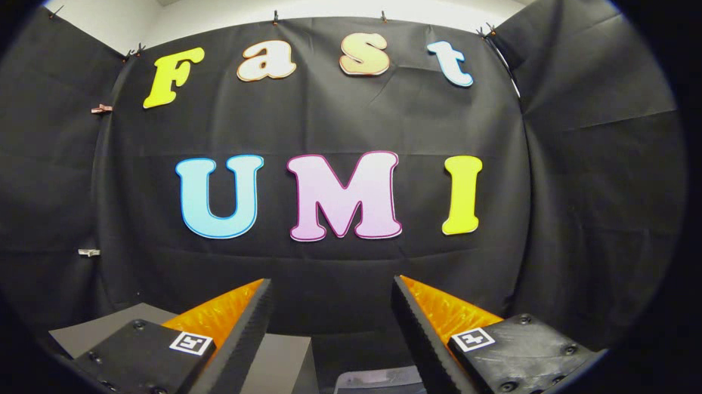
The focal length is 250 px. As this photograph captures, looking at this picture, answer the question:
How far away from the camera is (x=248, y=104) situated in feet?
2.406

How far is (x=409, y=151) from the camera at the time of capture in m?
0.748

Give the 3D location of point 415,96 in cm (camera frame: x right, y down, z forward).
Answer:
(22.2, -38.2, 75.2)

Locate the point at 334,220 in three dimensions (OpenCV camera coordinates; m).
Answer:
(-0.047, 0.079, 0.708)

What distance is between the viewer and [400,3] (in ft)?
2.798

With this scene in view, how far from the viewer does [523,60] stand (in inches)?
30.05

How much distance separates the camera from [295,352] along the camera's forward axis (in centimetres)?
40.5

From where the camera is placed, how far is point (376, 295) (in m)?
0.703

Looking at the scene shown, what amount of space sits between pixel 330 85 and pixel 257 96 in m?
0.255

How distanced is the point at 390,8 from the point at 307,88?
0.731 metres

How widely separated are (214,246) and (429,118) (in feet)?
2.838

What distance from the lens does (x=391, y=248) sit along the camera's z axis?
725 millimetres

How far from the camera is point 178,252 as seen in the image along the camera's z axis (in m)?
0.704

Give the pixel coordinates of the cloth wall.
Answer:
(326, 121)

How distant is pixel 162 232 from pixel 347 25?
1.178 m
